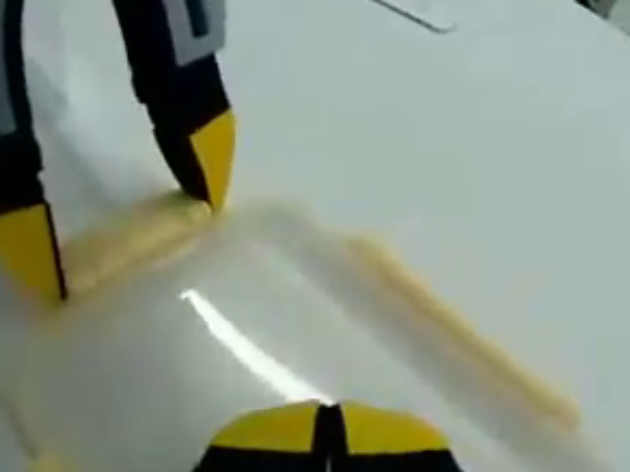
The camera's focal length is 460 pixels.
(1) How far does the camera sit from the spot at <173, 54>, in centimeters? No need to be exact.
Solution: The spot at <173, 54> sits about 13 cm away.
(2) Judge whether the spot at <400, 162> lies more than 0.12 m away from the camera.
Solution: Yes
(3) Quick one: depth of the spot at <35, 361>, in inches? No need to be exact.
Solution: Its depth is about 5 in.
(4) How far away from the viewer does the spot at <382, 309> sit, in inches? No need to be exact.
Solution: Somewhere near 7 in.
